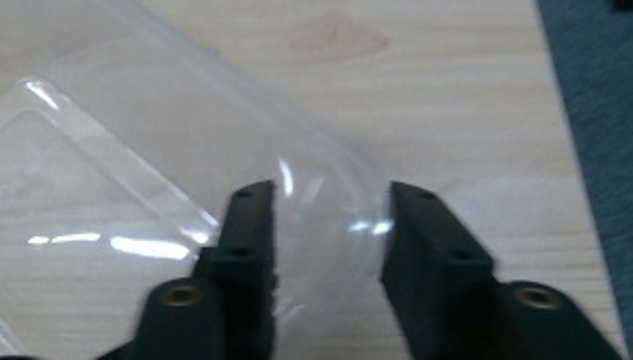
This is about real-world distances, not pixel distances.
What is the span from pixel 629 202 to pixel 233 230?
0.997 metres

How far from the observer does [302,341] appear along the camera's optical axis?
14.0cm

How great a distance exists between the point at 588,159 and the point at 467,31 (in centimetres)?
86.8

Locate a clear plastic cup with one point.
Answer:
(150, 178)

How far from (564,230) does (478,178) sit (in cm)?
3.1

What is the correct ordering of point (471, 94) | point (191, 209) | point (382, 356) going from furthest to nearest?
point (471, 94), point (191, 209), point (382, 356)

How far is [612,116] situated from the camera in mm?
974

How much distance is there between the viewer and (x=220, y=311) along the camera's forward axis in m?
0.069

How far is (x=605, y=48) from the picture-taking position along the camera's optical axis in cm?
104.4

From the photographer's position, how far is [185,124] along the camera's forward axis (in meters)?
0.173

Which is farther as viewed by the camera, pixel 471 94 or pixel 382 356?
pixel 471 94

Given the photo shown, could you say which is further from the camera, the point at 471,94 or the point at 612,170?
the point at 612,170

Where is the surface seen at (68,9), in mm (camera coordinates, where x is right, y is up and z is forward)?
(-107, 74, 199)

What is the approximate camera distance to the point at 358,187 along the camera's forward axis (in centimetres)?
16.1

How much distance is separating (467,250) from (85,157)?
5.57 inches

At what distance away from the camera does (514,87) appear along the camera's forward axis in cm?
18.1

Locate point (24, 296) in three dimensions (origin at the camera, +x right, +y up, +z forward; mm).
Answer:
(-95, -38, 145)

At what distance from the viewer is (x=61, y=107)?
0.176m
